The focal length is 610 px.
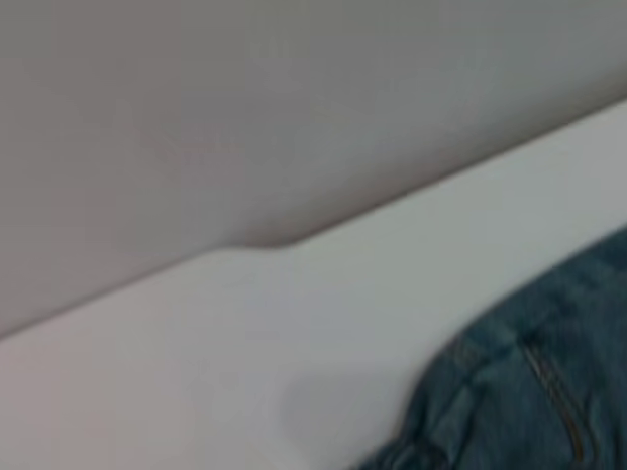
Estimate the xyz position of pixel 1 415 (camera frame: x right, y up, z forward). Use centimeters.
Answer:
(-18.3, -10.6, 36.0)

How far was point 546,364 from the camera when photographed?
12.82 inches

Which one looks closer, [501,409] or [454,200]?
[501,409]

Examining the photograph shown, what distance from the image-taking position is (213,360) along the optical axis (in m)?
0.364

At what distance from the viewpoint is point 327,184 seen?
1.348 ft

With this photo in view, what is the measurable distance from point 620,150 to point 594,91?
63mm

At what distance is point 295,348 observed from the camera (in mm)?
361

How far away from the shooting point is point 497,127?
0.441 metres

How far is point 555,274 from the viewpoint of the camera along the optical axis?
36.4 cm

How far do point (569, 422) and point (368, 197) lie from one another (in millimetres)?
199

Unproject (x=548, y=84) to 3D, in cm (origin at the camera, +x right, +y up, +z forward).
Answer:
(16.1, 10.4, 42.9)

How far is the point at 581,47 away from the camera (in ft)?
1.360

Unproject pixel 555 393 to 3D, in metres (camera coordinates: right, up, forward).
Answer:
(0.122, -0.080, 0.315)

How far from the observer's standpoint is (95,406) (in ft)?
1.165

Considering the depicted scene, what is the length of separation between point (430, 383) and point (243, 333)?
11.5cm

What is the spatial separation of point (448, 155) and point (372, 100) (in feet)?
0.323

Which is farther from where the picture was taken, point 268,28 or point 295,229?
point 295,229

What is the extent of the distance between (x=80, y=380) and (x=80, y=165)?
134 mm

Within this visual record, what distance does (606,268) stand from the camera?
36.2cm

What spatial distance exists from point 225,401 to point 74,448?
86 mm
